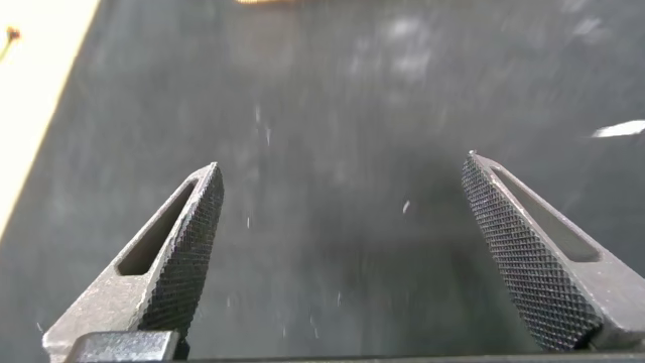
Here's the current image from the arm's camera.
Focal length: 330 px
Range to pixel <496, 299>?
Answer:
20.1 cm.
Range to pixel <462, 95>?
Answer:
27.8 cm.
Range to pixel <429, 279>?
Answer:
21.1 cm.
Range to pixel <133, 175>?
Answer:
27.4 cm.
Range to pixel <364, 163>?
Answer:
25.6 cm.
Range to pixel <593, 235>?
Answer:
21.2 cm.
